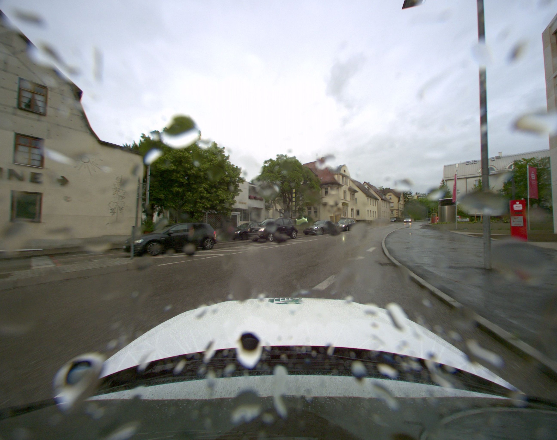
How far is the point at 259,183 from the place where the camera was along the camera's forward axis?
34934 millimetres

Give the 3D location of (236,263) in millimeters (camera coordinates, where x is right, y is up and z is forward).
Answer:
(-1493, -1454, 6794)

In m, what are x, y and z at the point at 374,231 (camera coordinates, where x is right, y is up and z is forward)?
(9.56, -1.28, 21.62)

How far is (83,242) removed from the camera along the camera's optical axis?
12.9 metres

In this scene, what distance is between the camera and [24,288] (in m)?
4.50

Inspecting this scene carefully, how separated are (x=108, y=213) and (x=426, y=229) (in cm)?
2759

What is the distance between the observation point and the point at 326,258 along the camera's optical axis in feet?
25.5

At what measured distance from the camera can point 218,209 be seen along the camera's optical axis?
23075 millimetres

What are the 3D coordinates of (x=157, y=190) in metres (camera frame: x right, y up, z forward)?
(-10.27, 2.30, 17.15)

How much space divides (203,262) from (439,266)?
23.8 feet

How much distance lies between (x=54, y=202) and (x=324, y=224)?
63.8 feet

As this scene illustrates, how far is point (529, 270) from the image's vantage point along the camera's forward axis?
201 inches

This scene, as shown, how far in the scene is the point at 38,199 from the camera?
11659 millimetres

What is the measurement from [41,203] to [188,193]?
8.40 m

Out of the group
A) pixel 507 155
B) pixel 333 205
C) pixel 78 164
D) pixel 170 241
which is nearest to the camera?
pixel 170 241

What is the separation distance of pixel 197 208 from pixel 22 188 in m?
9.90

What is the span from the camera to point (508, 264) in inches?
230

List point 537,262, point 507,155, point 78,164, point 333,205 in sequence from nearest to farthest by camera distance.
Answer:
1. point 537,262
2. point 78,164
3. point 333,205
4. point 507,155

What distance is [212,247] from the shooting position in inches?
434

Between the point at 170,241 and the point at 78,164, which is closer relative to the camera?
the point at 170,241

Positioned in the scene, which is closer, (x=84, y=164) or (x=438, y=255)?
(x=438, y=255)

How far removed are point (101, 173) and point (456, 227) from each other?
31627 mm

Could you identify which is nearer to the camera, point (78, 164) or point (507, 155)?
point (78, 164)
